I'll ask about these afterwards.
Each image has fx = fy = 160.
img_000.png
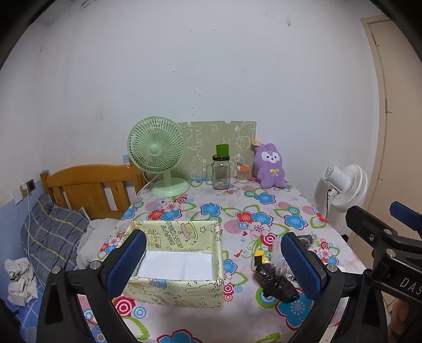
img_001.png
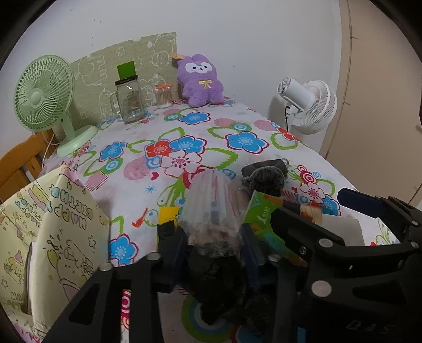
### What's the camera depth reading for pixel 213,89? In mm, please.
448mm

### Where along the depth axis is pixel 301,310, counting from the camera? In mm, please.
37mm

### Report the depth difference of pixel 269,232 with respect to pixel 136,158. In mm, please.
-154mm

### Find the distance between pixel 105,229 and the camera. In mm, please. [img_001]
154mm

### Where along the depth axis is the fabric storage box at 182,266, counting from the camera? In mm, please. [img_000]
322mm

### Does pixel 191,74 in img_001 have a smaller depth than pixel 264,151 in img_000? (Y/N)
Y

